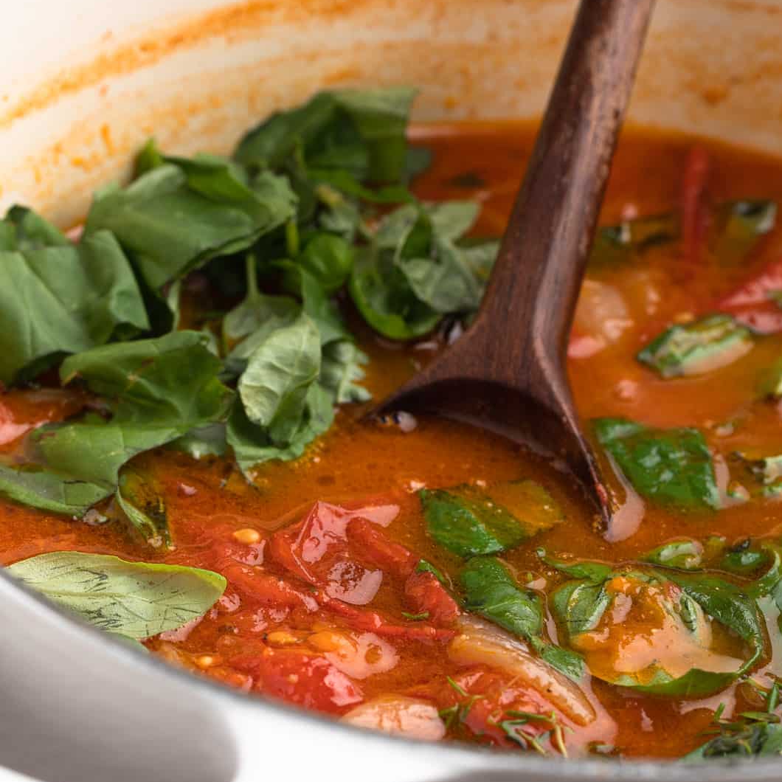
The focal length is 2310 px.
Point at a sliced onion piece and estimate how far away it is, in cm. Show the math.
Location: (518, 666)
Edge pixels: (459, 626), (595, 713)
Size in the image = sqrt((595 - 459)^2 + (713 - 626)^2) = 161 px
Physical size: about 3.3 cm
Distance from the camera = focal length * physical size / size in the image = 2310 * 3.3 / 161 = 47.3 cm
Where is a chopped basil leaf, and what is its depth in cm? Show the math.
Location: (682, 610)
Edge pixels: (551, 603), (761, 642)
Size in the image = sqrt((761 - 551)^2 + (642 - 603)^2) = 214 px
Physical size: about 4.5 cm
Distance from the camera = focal length * physical size / size in the image = 2310 * 4.5 / 214 = 48.6 cm
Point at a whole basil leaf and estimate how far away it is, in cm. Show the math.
Location: (189, 215)
Edge pixels: (85, 232), (294, 198)
Size in the image = sqrt((294 - 85)^2 + (232 - 198)^2) = 212 px
Physical size: about 5.1 cm
Distance from the camera = focal length * physical size / size in the image = 2310 * 5.1 / 212 = 55.6 cm
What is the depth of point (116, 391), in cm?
52.6
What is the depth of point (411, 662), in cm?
47.4
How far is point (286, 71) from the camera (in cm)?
61.7
